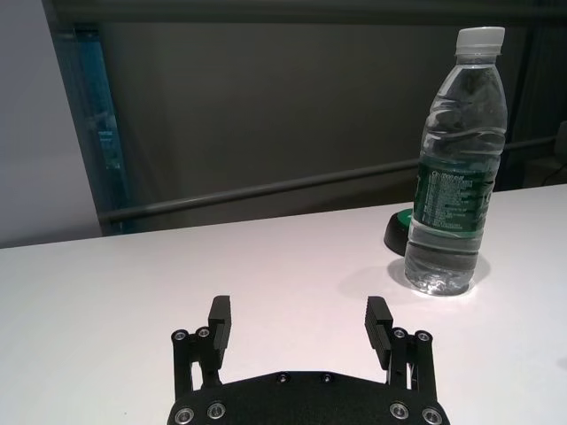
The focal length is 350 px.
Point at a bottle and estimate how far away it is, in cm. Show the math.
Pixel: (465, 123)
Edge pixels: (427, 292), (489, 27)
Size in the image = sqrt((489 - 427)^2 + (292 - 27)^2) = 272 px
True size ≈ 21.8 cm
Depth = focal length * true size / size in the image = 350 * 21.8 / 272 = 28.1 cm
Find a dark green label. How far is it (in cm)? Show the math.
Pixel: (452, 198)
Edge pixels: (450, 230), (456, 171)
Size in the image = sqrt((456 - 450)^2 + (230 - 171)^2) = 59 px
True size ≈ 4.8 cm
Depth = focal length * true size / size in the image = 350 * 4.8 / 59 = 28.5 cm
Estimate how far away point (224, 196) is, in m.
0.738
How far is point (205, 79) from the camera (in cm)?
78.8
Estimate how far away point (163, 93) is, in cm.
76.9
